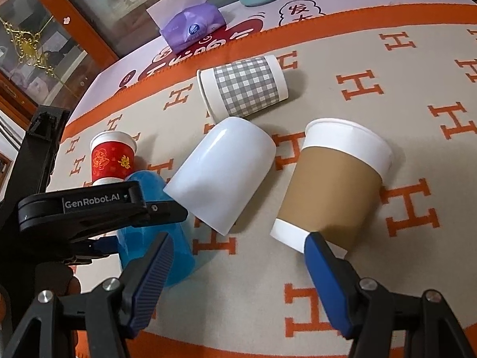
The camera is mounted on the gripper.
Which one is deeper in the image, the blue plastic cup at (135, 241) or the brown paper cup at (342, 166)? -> the blue plastic cup
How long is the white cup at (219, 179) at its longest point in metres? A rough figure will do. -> roughly 0.09 metres
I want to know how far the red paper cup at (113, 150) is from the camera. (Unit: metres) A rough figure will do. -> roughly 0.28 metres
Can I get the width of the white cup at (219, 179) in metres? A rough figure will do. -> roughly 0.06 metres
